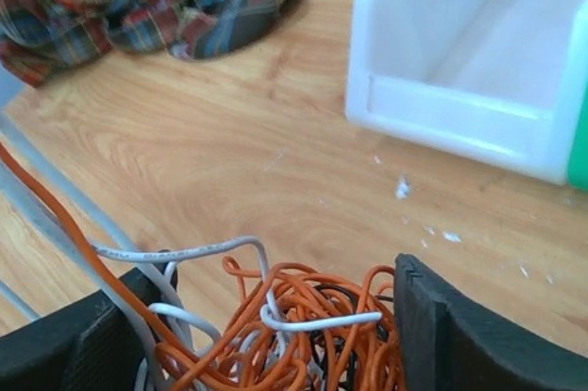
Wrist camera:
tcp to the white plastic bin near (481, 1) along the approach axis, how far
roughly 23.5cm
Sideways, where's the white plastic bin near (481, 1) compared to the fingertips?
right by 11.4cm
